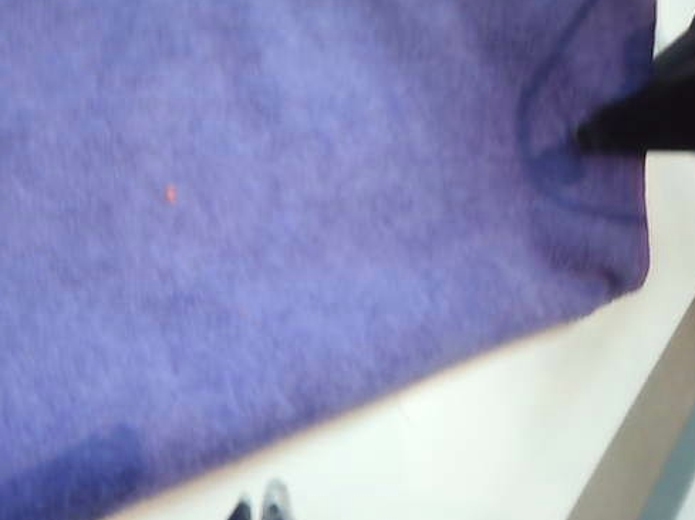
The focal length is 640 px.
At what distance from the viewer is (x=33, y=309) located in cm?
14.7

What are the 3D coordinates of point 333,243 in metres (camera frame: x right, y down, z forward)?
(-0.005, -0.005, 0.213)

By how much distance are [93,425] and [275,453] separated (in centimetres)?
6.4

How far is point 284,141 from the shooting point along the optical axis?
20.9 centimetres

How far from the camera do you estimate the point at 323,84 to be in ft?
0.730

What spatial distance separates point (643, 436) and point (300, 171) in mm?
249

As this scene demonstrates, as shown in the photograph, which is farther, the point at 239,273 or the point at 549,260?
the point at 549,260

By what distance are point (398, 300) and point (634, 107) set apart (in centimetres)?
12.2

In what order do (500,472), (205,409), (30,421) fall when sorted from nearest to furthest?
(30,421) → (205,409) → (500,472)

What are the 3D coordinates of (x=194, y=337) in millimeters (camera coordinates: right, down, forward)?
(-42, 21, 172)

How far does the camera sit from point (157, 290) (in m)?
0.169

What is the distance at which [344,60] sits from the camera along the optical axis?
0.230 metres

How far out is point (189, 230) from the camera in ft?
0.590

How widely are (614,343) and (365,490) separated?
0.170 meters

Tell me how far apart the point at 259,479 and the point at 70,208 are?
0.307ft

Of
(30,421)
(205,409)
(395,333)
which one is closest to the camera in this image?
(30,421)

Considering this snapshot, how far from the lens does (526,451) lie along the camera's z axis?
0.878ft

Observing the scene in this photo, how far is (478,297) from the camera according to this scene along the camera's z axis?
24.6cm

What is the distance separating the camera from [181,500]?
0.566 feet

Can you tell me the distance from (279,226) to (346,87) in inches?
2.40

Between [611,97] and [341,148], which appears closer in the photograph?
[341,148]

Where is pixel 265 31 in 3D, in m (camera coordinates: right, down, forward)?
(-0.027, -0.074, 0.211)

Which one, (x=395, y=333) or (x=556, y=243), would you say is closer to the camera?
(x=395, y=333)
